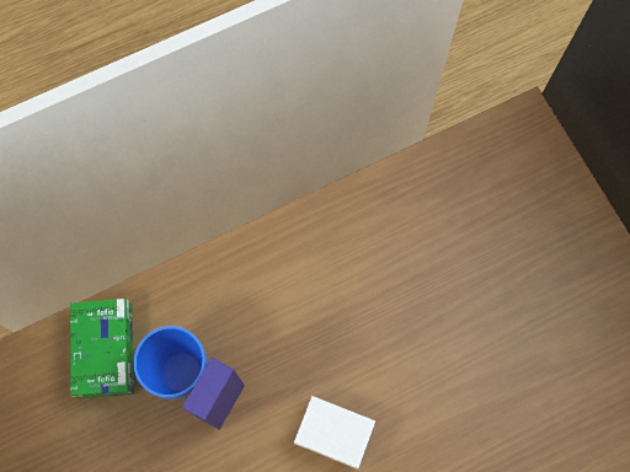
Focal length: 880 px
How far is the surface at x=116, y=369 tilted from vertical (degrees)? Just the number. 90
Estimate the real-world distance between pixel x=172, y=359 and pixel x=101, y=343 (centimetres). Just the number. 9.3
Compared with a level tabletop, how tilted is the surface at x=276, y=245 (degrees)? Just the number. 0
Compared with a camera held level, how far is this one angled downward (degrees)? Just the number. 74
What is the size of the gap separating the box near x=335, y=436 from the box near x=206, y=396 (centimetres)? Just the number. 8.7
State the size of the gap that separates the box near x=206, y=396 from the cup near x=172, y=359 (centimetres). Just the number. 0.8
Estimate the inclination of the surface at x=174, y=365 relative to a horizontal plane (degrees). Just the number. 1
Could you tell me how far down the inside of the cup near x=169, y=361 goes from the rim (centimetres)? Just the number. 9.6
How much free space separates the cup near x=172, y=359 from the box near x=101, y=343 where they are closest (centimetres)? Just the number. 2.5
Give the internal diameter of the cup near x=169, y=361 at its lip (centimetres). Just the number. 7.8
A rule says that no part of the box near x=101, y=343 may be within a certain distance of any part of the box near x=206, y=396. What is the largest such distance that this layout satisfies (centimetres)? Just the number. 9.1
